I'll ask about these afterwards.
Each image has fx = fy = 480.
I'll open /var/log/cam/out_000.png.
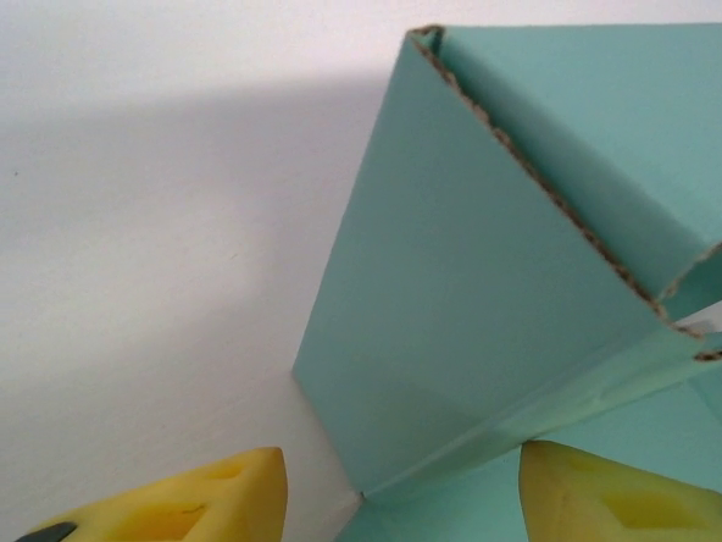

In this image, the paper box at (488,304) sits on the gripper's right.
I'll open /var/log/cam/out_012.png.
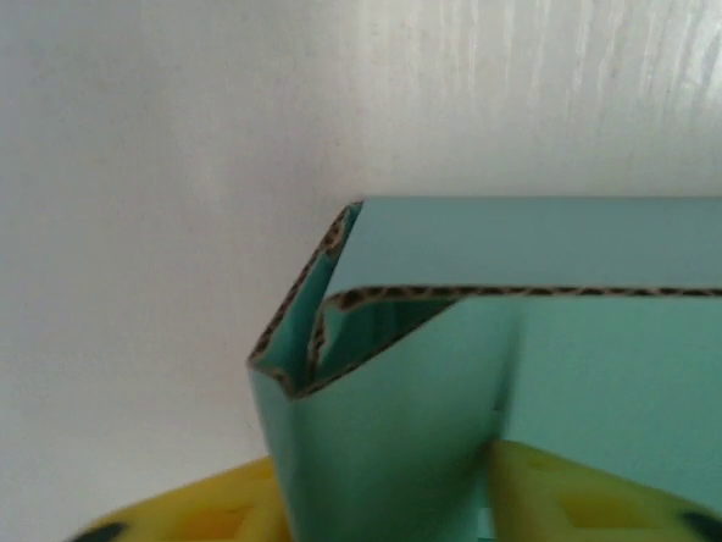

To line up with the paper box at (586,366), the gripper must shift right.
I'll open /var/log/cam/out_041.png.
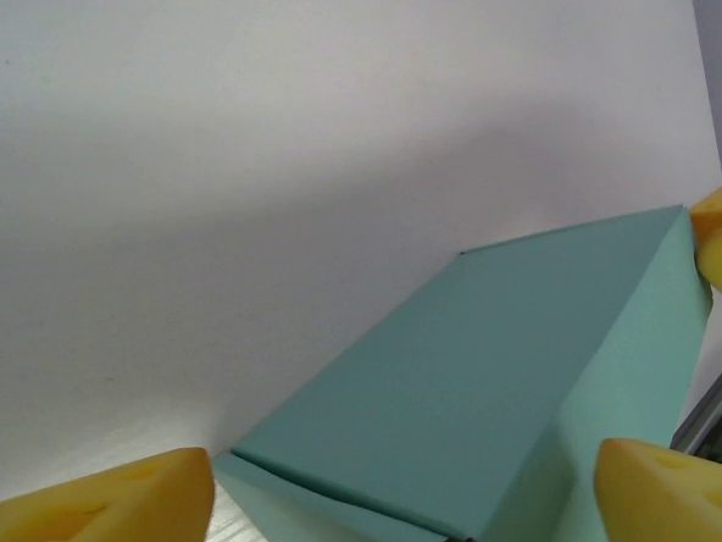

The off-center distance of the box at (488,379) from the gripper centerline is 2.4 centimetres right.
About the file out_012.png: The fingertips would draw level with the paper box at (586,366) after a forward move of 1.1 centimetres.
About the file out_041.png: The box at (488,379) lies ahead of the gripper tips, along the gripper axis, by 3.2 centimetres.
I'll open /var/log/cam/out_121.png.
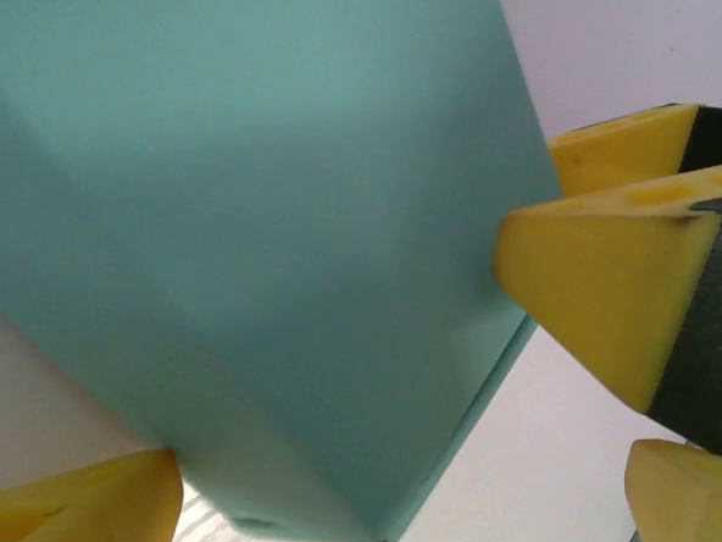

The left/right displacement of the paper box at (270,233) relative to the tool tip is 2.0 centimetres left.
